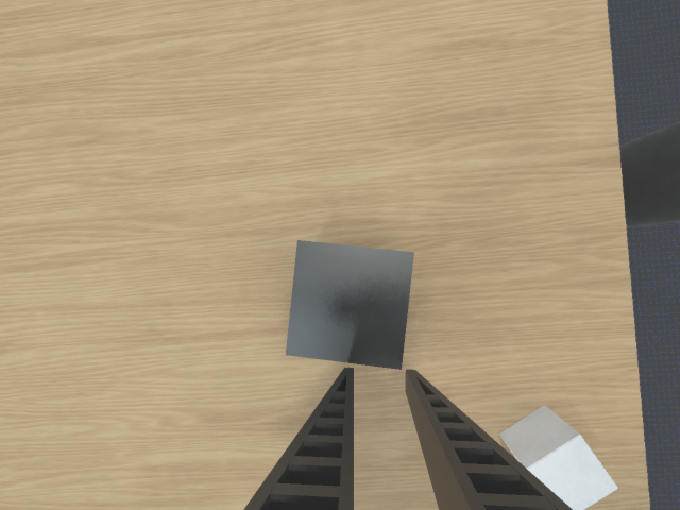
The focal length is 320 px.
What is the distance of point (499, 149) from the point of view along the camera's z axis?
8.16 inches

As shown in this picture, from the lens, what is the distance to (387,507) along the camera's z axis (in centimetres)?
21.3

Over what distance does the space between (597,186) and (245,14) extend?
25.6 centimetres

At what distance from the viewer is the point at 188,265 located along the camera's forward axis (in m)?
0.220

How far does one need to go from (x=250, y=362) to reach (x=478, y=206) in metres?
0.184

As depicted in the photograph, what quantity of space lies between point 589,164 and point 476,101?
8.1cm

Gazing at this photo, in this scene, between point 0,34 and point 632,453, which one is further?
point 0,34

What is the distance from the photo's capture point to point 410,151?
211mm

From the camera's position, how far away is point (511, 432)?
0.202 metres

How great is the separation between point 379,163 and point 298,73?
0.267ft

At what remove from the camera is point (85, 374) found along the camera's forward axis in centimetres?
22.5

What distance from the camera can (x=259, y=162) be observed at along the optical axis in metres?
0.217

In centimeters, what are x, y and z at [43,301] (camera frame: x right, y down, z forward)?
(-20.9, 3.3, 22.6)

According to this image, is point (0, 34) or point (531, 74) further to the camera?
point (0, 34)

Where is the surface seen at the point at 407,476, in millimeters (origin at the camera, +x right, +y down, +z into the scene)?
(44, 146, 212)

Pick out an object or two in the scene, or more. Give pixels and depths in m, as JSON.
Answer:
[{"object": "block", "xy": [350, 304], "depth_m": 0.156}, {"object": "cube", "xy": [559, 458], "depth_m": 0.173}]

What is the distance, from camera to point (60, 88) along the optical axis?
0.225m
